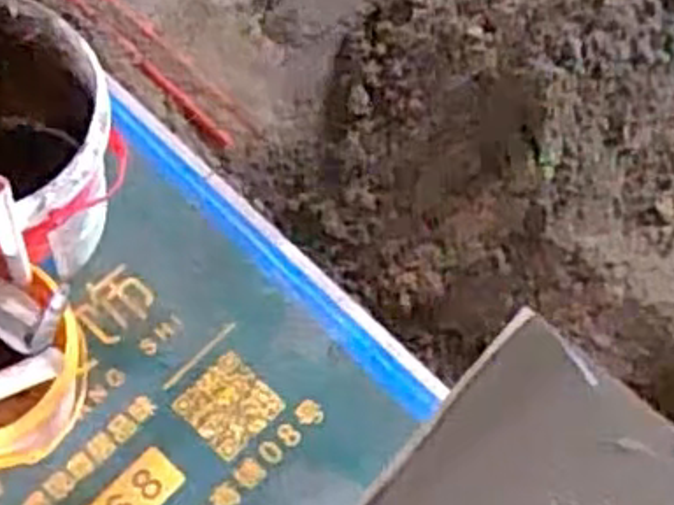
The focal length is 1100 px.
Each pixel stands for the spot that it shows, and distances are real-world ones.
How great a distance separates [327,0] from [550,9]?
0.366 meters

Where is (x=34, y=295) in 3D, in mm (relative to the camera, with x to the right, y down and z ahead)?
(-360, 51, 1278)

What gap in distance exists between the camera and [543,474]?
119.0cm

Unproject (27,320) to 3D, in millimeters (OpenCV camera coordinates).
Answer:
(-358, 78, 1242)

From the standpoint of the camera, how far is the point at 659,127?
1.720 meters

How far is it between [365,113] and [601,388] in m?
0.651

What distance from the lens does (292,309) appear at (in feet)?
5.218

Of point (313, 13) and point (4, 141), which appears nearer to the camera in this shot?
point (4, 141)

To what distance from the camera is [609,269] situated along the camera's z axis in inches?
63.53

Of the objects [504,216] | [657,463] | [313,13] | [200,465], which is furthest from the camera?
[313,13]

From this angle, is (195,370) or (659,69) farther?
(659,69)

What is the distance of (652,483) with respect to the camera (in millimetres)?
1197

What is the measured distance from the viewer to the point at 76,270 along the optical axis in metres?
1.523

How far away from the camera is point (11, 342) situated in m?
1.242

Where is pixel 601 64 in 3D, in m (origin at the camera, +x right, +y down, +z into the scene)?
(0.384, -0.277, 1.671)

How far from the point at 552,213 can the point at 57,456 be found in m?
0.784

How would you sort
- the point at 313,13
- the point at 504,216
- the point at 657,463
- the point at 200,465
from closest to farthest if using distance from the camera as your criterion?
the point at 657,463 < the point at 200,465 < the point at 504,216 < the point at 313,13

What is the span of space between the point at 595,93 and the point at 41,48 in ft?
2.649

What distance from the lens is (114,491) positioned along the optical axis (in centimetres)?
145.6

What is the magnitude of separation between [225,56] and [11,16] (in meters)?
0.480

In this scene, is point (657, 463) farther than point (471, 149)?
No

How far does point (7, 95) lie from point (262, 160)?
1.345 feet

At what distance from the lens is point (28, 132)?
60.03 inches
